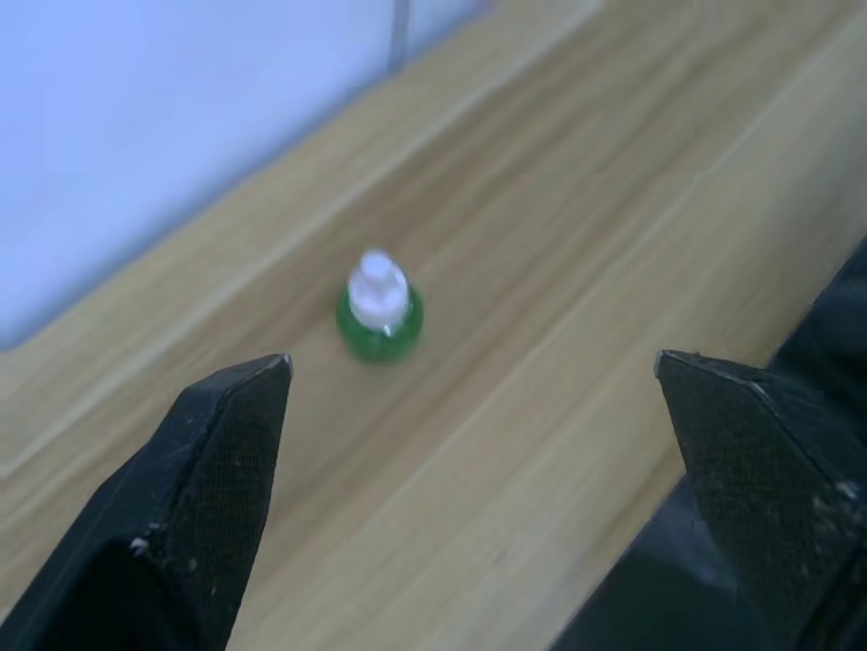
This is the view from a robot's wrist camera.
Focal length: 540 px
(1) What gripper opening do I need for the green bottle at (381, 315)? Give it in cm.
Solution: Something like 5cm.
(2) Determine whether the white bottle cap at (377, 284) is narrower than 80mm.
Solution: Yes
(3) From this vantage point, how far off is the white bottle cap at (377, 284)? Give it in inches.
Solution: I'd say 11in.
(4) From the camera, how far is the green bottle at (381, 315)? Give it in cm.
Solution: It's 29cm away.
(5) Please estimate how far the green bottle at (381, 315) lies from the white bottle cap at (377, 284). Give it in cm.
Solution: Around 2cm, point to point.
